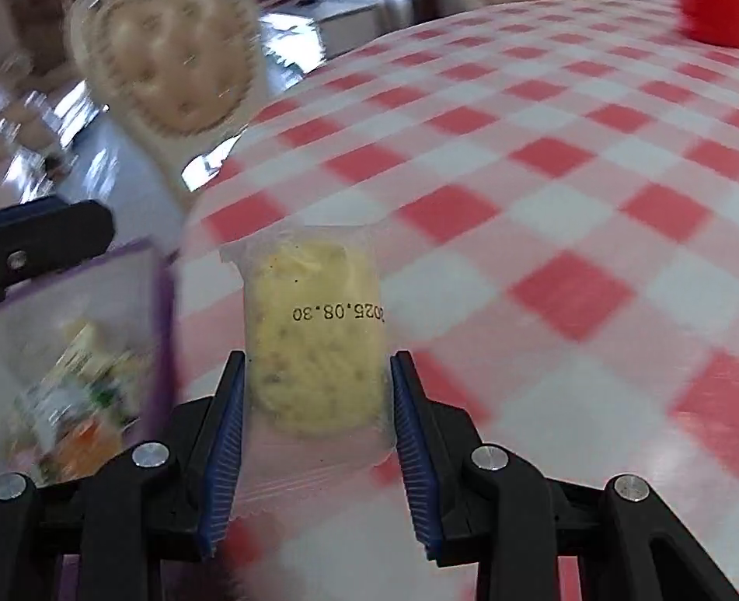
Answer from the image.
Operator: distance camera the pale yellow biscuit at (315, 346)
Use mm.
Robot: Around 121 millimeters.
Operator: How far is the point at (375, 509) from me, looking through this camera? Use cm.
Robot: Around 18.2 centimeters.
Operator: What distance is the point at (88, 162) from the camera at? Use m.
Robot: Around 2.996 meters.
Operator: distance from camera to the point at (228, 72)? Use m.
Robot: Around 1.083 meters.
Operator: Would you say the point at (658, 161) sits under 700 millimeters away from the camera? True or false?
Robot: True.
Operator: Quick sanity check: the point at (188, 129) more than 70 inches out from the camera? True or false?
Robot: False.
